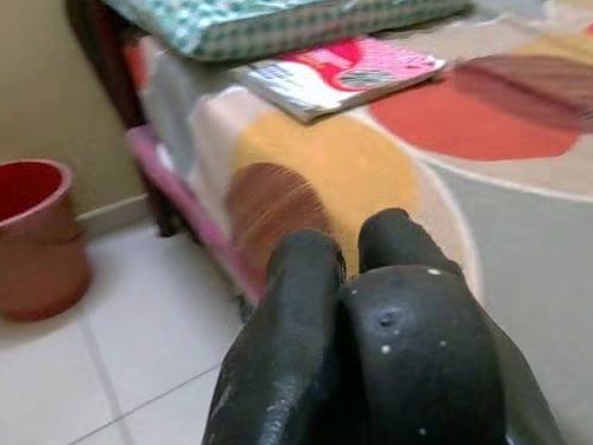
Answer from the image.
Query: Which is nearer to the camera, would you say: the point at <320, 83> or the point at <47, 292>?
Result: The point at <320, 83>.
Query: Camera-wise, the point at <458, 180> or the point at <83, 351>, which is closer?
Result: The point at <458, 180>.
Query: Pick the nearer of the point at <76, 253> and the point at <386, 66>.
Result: The point at <386, 66>.
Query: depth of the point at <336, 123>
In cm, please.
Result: 60.6 cm.
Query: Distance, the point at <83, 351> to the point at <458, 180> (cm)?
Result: 88.3 cm.
